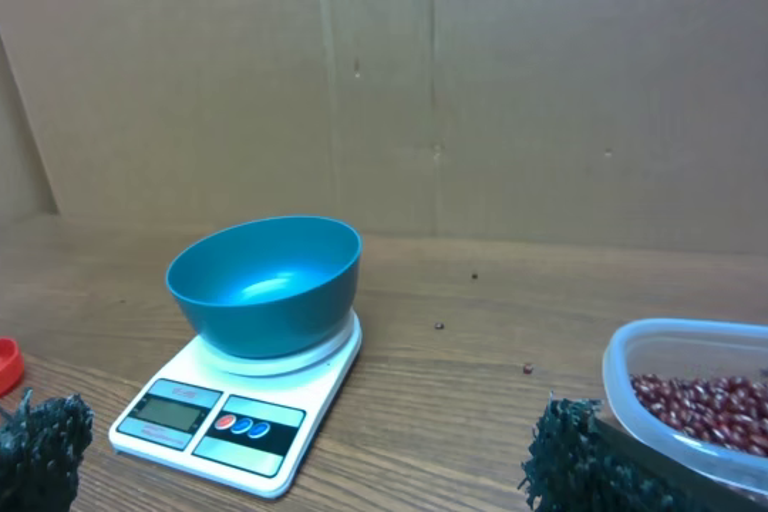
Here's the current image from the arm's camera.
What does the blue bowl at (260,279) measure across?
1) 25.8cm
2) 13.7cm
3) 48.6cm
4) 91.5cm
2) 13.7cm
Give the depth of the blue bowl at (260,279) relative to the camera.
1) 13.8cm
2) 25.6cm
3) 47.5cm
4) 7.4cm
3) 47.5cm
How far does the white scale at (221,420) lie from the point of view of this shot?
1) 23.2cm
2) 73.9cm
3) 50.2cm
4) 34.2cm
4) 34.2cm
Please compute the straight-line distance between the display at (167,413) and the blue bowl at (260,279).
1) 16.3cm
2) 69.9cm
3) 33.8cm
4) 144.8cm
1) 16.3cm
